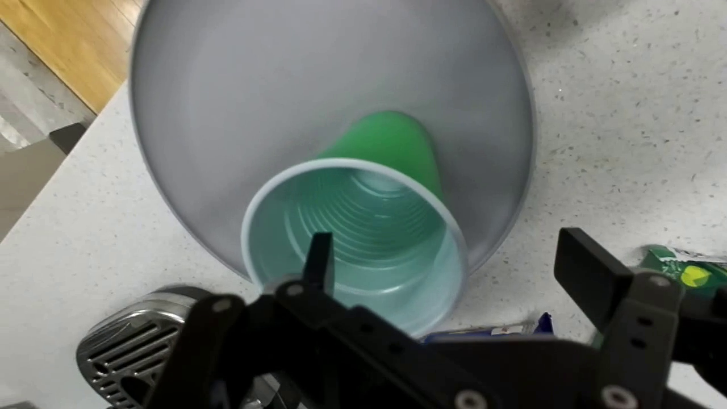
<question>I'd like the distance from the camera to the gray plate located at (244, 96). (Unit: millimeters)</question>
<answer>approx. 260 mm</answer>
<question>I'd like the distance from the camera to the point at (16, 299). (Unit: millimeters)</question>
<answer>approx. 417 mm</answer>
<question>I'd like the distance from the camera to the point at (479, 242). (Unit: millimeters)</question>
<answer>approx. 275 mm</answer>
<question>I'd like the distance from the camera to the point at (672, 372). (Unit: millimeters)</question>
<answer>approx. 290 mm</answer>
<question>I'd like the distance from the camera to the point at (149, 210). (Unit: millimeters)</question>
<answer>approx. 320 mm</answer>
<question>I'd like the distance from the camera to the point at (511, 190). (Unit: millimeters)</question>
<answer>approx. 253 mm</answer>
